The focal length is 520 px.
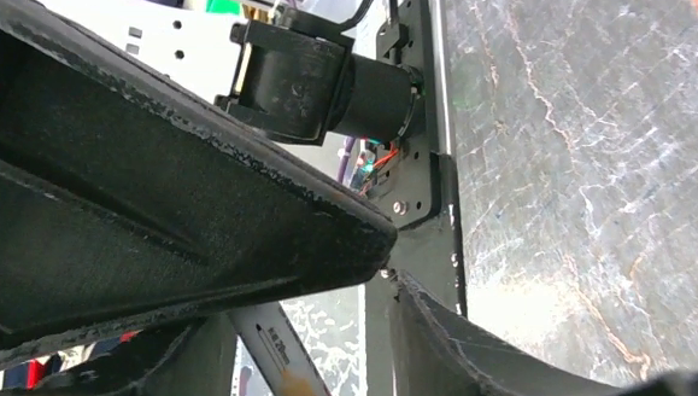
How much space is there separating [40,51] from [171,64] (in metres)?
0.259

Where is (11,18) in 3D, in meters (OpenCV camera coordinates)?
(-0.051, -0.027, 0.077)

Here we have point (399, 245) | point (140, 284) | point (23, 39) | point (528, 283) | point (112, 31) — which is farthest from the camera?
point (399, 245)

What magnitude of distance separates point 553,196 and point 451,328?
0.701ft

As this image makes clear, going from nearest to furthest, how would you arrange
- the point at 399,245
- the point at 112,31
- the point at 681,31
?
the point at 681,31 → the point at 112,31 → the point at 399,245

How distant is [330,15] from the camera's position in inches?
24.44

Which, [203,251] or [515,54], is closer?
[203,251]

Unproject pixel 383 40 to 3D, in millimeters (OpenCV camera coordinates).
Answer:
(31, -140, 475)

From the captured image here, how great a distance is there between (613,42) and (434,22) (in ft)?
0.584

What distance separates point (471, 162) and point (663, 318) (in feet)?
0.523

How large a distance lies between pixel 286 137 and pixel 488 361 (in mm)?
298

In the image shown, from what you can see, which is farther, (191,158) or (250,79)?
(250,79)

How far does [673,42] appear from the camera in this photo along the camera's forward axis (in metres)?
0.246

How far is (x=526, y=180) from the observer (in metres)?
0.310

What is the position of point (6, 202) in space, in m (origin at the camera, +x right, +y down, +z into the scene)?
(-0.064, 0.001, 0.093)

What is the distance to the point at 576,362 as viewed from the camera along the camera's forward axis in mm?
258

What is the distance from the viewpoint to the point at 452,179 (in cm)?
37.0

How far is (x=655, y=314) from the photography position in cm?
22.9

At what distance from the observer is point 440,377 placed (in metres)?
0.085

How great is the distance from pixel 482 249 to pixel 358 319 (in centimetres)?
15.4

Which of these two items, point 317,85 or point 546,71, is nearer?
point 546,71

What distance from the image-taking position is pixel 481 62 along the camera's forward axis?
365 millimetres

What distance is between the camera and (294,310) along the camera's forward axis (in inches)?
22.53
